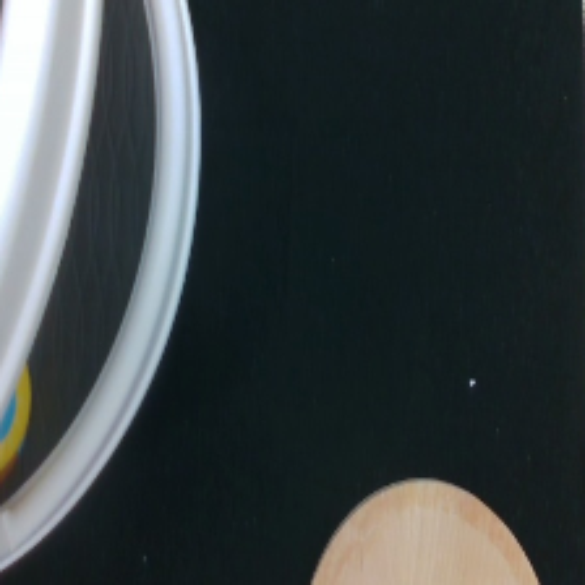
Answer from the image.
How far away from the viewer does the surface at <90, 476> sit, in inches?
I'd estimate 12.0 in.
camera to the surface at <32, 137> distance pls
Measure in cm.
Estimated at 14.6 cm.
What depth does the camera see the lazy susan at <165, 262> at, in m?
It's about 0.306 m away.
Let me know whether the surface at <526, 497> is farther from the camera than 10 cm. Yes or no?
Yes.
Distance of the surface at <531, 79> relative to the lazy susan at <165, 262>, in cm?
About 19.2 cm, straight-line.
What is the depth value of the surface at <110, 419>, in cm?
30.5 cm from the camera.
